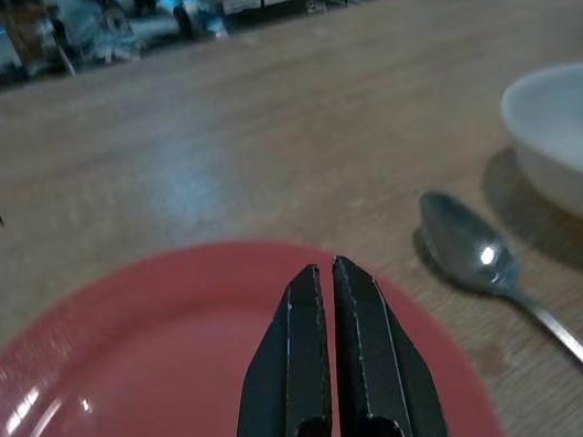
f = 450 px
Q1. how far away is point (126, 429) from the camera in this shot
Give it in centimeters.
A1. I'd say 16.8 cm.

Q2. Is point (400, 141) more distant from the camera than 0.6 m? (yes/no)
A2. No

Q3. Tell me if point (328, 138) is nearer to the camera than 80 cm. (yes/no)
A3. Yes

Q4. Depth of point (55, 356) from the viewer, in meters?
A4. 0.186 m or so.

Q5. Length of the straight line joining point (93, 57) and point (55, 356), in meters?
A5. The distance is about 1.246 m.

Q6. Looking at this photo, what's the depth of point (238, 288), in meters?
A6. Estimated at 0.204 m.

